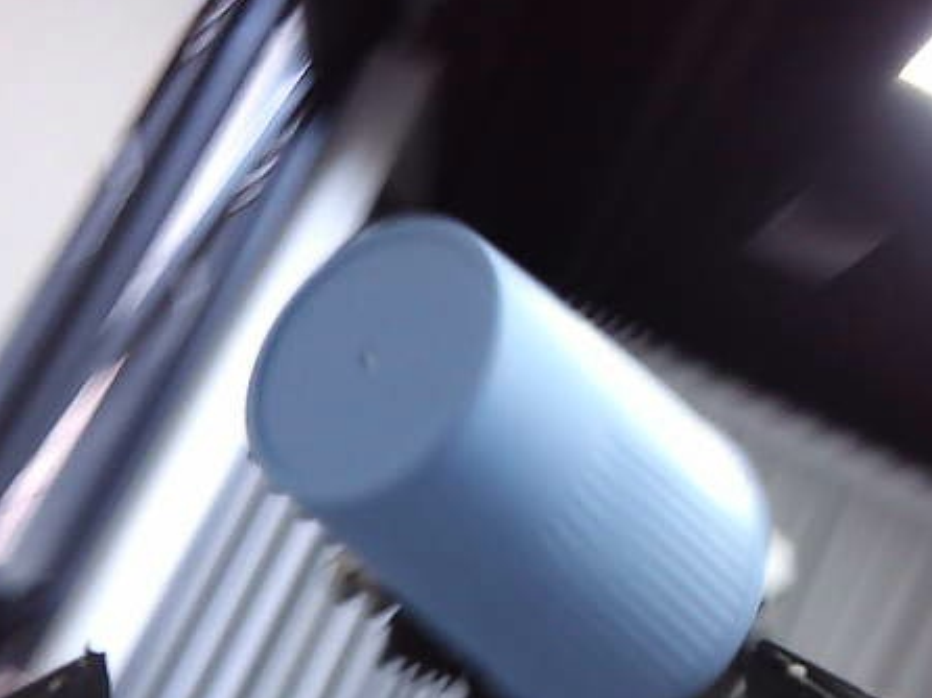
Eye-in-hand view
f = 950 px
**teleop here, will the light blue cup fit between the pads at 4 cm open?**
Nope.

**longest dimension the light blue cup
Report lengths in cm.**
The estimate for the length of the light blue cup is 11.8 cm.

